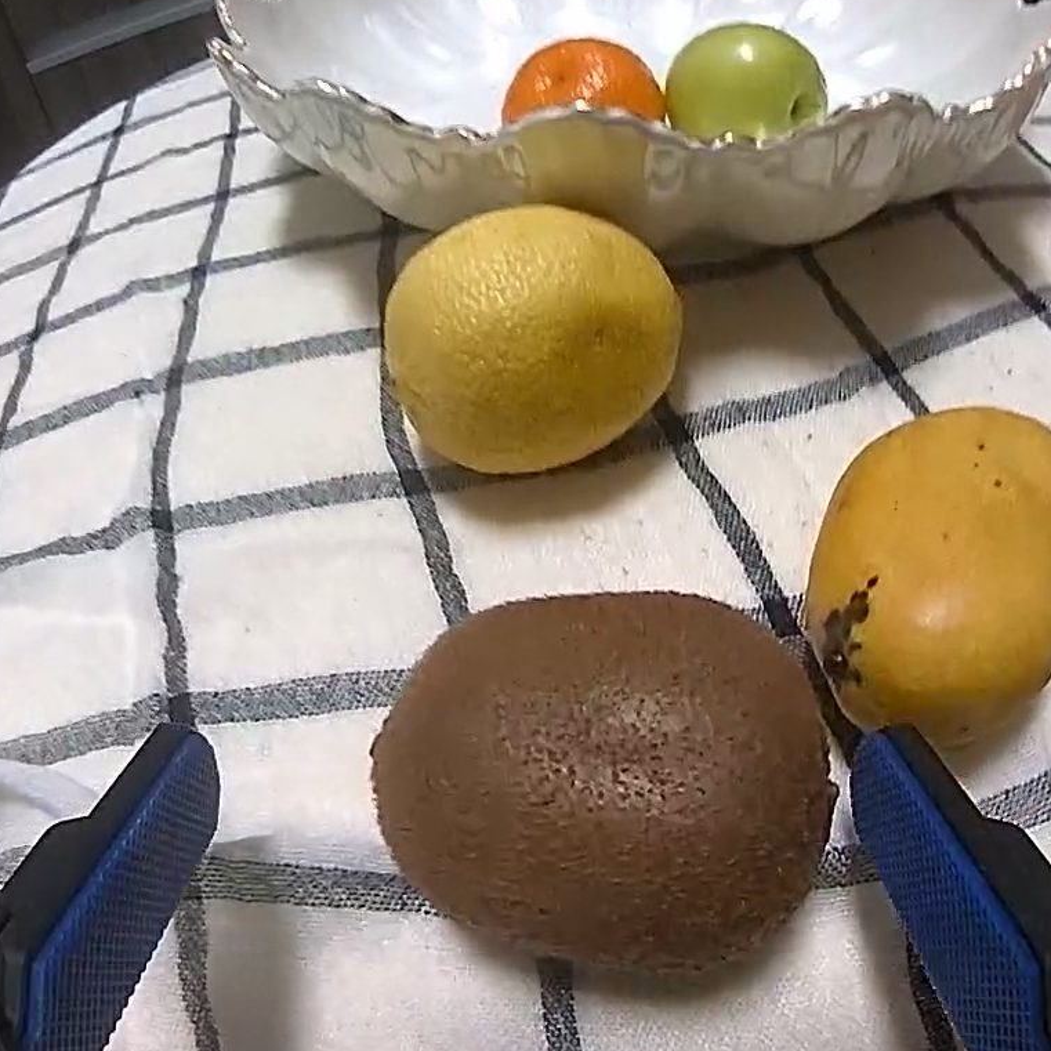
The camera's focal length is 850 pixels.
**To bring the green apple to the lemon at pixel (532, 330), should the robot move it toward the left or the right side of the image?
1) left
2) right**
1) left

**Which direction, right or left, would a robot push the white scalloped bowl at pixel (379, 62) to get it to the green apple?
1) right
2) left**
1) right

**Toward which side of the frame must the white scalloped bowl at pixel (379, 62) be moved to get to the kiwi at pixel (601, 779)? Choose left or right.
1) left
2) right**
2) right

